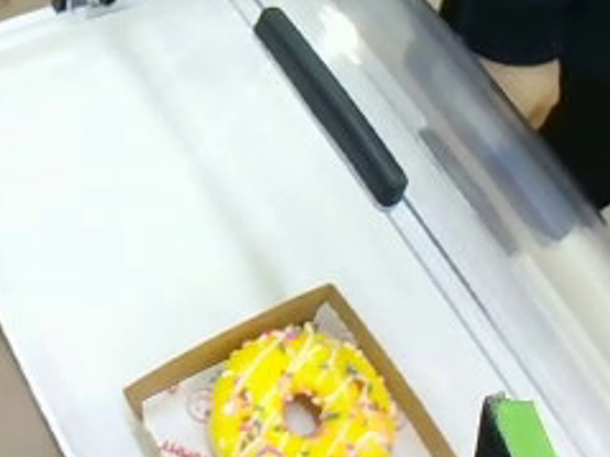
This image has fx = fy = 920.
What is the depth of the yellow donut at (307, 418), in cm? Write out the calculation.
Real span ≈ 9.0 cm
Edges: (213, 418), (391, 418)
Span in the image = 391 - 213 = 178 px
Depth = focal length × real span / span in the image = 920 × 9.0 / 178 = 46.5 cm
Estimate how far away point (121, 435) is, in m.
0.45
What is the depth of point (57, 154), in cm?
53.7
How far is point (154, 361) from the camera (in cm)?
47.7
